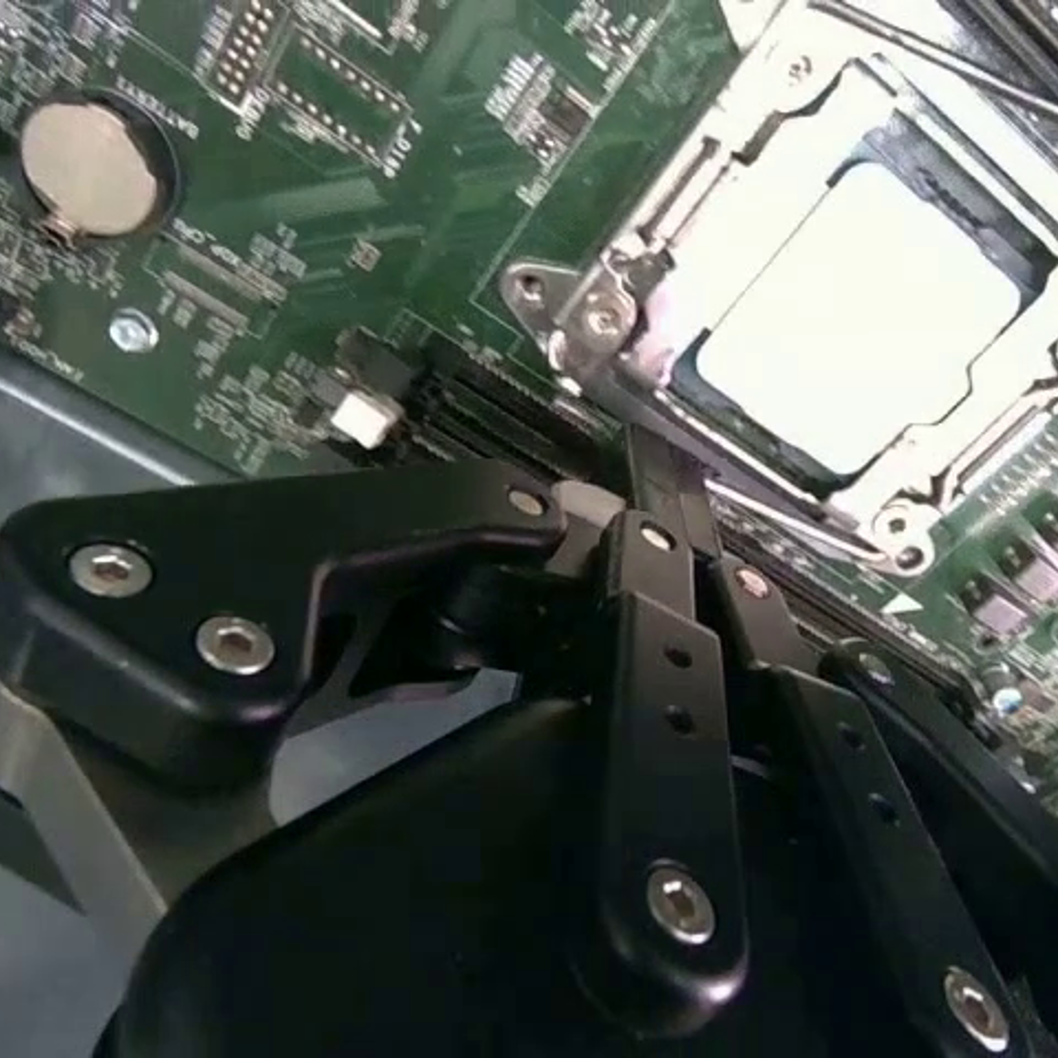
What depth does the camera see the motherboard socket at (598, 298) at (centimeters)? Approx. 14.5 centimeters
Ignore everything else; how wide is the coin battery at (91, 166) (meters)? Approx. 0.022 meters
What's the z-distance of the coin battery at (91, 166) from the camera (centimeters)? Approx. 13.3 centimeters
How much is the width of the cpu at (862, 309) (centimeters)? Approx. 4.4 centimeters
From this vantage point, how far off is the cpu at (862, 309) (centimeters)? Approx. 14.4 centimeters
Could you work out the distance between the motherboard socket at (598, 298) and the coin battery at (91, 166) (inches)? Approx. 3.2 inches
